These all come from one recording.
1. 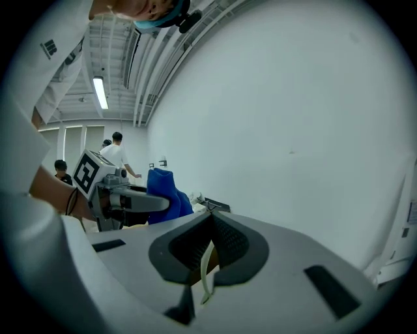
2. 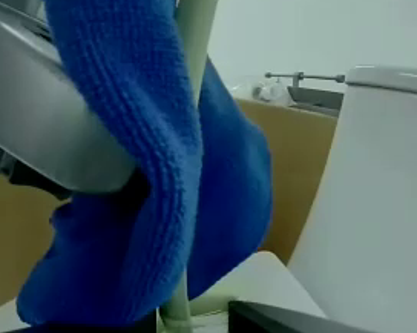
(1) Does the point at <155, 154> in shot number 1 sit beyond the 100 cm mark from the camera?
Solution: Yes
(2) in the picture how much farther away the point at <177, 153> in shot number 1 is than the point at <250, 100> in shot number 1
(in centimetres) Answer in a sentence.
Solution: The extra depth of the point at <177, 153> in shot number 1 over the point at <250, 100> in shot number 1 is 75.2 cm.
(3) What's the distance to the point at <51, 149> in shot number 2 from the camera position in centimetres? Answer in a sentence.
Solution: The scene depth at the point at <51, 149> in shot number 2 is 6.3 cm.
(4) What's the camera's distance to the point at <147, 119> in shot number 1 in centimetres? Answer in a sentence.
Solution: Measured from the camera, the point at <147, 119> in shot number 1 is 311.7 cm away.
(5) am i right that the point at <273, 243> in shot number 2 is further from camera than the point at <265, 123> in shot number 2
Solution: Yes
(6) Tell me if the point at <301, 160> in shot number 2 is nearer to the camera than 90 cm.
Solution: Yes
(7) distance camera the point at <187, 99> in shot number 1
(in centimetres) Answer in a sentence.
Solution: Measured from the camera, the point at <187, 99> in shot number 1 is 101.9 cm away.
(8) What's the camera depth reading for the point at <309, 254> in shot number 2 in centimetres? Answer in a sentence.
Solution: The camera is separated from the point at <309, 254> in shot number 2 by 32.1 cm.
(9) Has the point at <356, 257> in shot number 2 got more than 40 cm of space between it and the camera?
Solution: No
